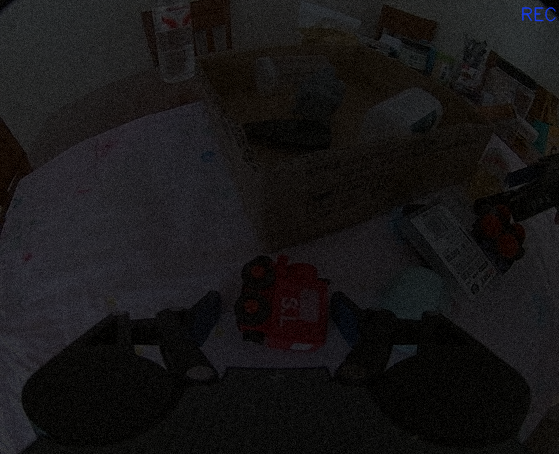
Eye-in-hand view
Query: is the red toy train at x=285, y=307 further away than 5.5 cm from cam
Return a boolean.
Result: True
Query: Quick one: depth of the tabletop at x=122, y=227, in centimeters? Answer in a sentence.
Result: The depth of the tabletop at x=122, y=227 is 19 cm.
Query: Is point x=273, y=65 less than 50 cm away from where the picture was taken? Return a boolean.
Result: True
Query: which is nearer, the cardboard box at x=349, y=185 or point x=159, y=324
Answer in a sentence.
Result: When the cardboard box at x=349, y=185 and point x=159, y=324 are compared by distance to the camera, the closer is point x=159, y=324.
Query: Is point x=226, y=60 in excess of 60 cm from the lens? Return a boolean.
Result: False
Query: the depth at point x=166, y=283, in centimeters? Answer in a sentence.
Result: The z-distance from the camera to point x=166, y=283 is 16 cm.
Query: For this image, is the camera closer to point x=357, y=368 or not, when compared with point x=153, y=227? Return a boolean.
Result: True
